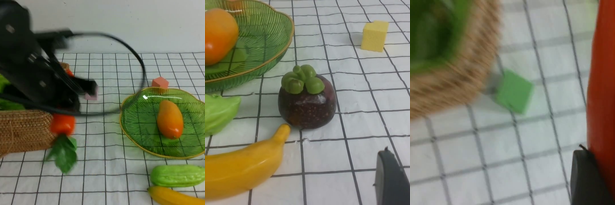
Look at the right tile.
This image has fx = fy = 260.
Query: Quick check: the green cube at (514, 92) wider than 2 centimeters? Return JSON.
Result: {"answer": true}
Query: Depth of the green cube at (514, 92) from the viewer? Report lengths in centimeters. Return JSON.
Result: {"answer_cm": 27.4}
